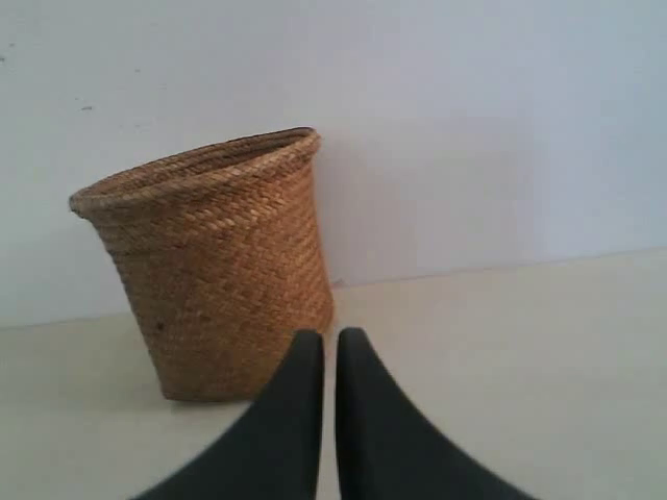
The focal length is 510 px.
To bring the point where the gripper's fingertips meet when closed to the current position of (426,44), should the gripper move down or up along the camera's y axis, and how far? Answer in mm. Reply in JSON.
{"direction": "up", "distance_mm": 234}

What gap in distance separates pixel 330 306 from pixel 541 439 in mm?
267

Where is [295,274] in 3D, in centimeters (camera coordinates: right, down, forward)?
(-3.6, 4.4, 50.3)

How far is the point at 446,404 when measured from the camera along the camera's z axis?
1.469ft

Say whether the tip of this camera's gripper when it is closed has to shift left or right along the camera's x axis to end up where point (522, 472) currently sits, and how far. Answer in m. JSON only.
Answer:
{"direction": "right", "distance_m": 0.135}

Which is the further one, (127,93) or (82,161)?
(82,161)

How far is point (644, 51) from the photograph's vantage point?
51.6cm

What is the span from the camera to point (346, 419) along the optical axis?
0.089m

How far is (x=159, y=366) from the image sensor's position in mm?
529

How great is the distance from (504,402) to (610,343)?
12.1cm

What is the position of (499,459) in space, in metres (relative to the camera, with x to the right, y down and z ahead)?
(0.123, 0.169, 0.380)

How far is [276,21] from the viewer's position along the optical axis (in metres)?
0.593

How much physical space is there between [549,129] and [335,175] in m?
0.253

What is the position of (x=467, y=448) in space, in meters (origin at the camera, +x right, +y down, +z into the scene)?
(0.104, 0.168, 0.396)

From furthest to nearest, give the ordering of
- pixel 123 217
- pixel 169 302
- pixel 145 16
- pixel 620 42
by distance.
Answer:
1. pixel 145 16
2. pixel 620 42
3. pixel 169 302
4. pixel 123 217

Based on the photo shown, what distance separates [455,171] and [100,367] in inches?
20.66

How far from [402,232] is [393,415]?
1.923 ft

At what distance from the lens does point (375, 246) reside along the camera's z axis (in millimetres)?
677

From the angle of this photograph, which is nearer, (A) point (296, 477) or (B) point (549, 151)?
(A) point (296, 477)

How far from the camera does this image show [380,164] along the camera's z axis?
630 millimetres

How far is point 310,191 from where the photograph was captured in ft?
1.749

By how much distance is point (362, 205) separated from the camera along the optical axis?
65.9 cm

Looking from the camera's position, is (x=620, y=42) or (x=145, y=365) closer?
(x=620, y=42)

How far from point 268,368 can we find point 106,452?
179 mm

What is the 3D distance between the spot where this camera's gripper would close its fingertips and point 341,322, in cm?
51.3

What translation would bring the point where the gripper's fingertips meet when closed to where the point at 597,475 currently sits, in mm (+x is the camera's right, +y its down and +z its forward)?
(179, 133, 227)

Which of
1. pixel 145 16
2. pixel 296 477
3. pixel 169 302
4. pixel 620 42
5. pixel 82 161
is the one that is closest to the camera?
pixel 296 477
